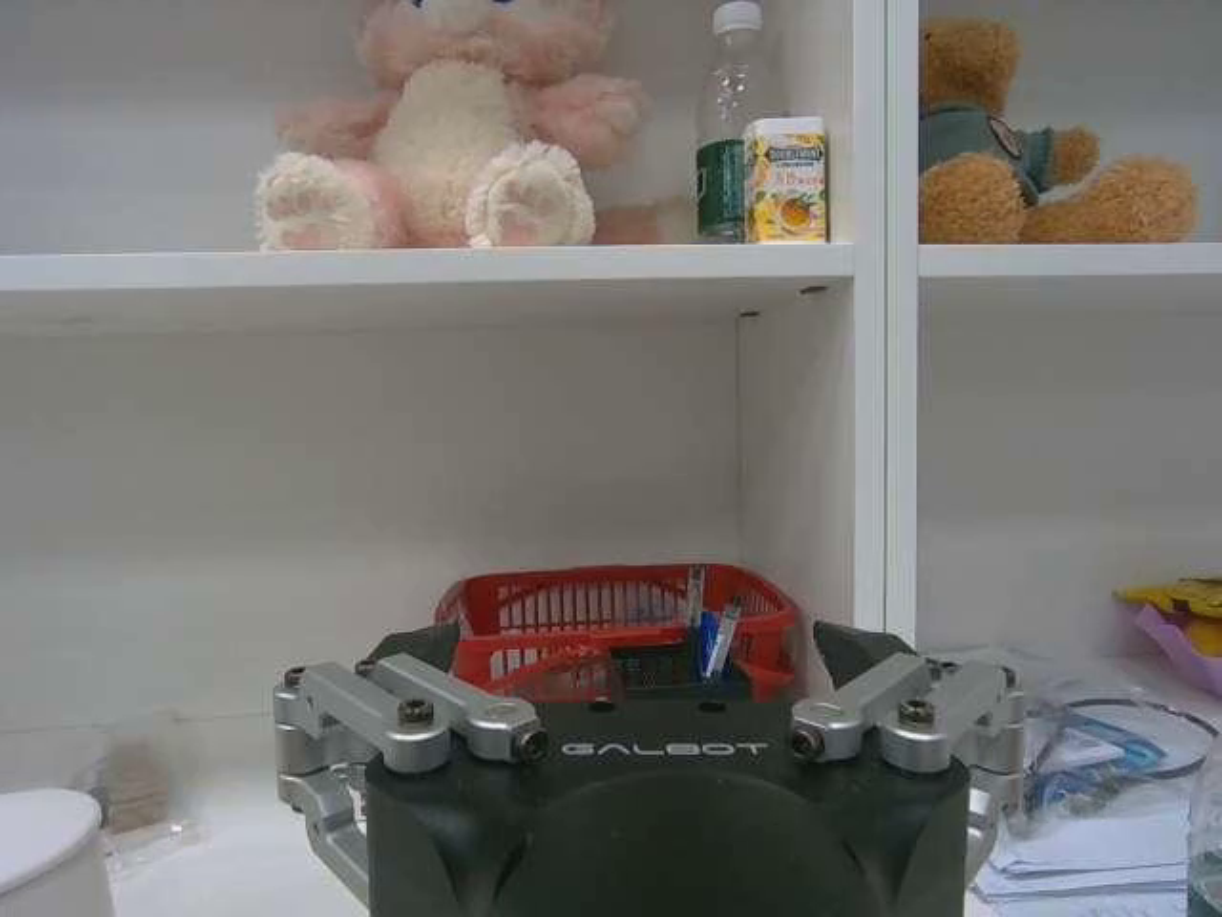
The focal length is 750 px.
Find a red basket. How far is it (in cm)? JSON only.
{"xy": [575, 635], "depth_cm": 46.8}
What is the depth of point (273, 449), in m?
0.620
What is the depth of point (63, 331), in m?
0.547
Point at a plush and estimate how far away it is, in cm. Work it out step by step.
Location: (489, 115)
Endpoints: (279, 125), (640, 125)
Apparent span = 640 − 279 = 361 px
Real span ≈ 24.6 cm
Distance = focal length × real span / apparent span = 750 × 24.6 / 361 = 51.1 cm
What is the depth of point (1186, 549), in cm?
71.0
